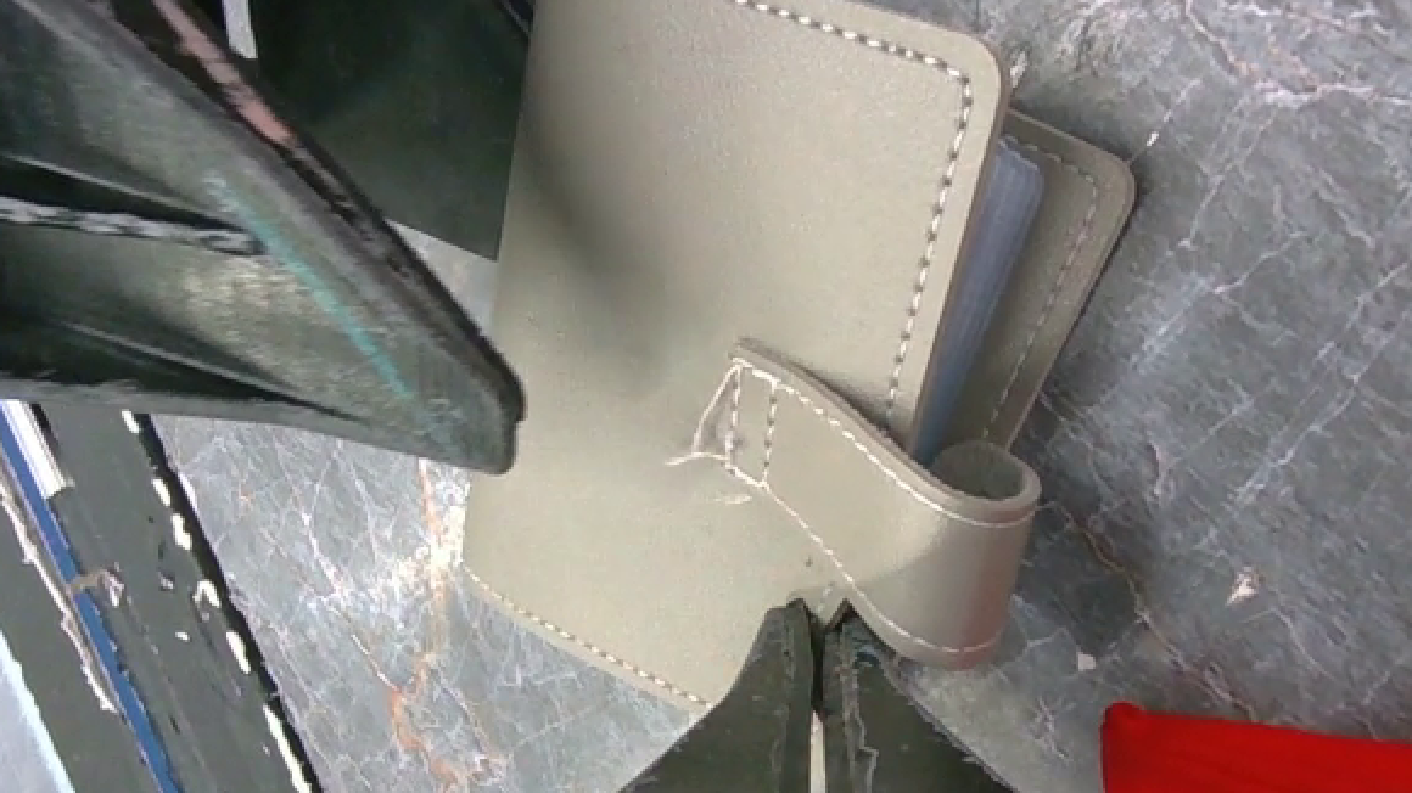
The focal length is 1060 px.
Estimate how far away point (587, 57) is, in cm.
13.2
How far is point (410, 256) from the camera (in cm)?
11.9
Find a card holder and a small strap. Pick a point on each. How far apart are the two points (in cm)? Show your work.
Card holder: pixel (765, 122), depth ≈ 12.2 cm
Small strap: pixel (914, 531), depth ≈ 11.8 cm
Difference in the image plane ≈ 5.0 cm
Depth difference = 12.2 − 11.8 = 0.4 cm
Total distance = √(difference in the image plane² + depth difference²) = √(5.0² + 0.4²) = 5.0 cm
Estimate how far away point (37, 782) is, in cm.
33.1
